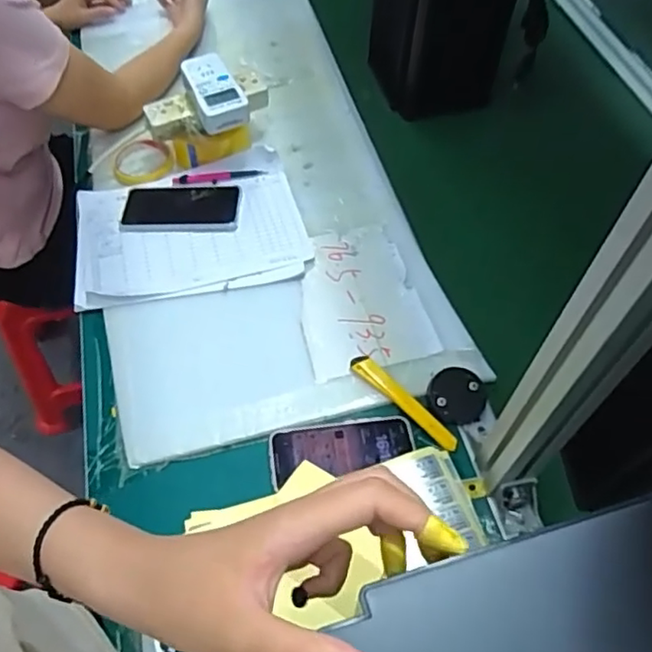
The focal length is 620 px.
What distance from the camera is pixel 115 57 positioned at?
1090 mm

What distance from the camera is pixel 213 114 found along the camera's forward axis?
2.586 feet

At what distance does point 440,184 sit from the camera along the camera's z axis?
1.251m

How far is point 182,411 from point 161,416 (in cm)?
2.4

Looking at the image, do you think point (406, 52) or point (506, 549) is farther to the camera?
point (406, 52)

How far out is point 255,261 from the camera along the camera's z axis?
0.786 meters

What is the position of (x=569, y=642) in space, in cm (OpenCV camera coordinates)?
(8.9, 11.8, 23.8)

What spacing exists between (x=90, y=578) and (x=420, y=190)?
1101 mm

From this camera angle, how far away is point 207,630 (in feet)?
0.774

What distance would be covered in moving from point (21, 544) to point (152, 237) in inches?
22.42

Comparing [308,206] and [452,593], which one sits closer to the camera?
[452,593]

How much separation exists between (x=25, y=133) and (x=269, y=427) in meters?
0.553

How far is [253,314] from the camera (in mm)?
746

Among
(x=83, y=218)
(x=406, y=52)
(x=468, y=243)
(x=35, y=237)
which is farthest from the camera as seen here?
(x=468, y=243)

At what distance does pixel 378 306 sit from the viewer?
742mm

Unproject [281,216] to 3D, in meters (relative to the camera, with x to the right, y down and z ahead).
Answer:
(-0.064, -0.146, 0.834)

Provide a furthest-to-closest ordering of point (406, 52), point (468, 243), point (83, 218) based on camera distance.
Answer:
point (468, 243) > point (406, 52) > point (83, 218)

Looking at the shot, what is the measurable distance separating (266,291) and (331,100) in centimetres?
38.7

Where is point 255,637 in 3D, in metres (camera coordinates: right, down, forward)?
(-0.027, 0.118, 0.228)

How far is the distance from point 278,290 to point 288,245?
73mm

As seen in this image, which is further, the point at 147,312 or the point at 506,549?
the point at 147,312

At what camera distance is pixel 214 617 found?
0.775ft

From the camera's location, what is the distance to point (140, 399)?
2.243 feet
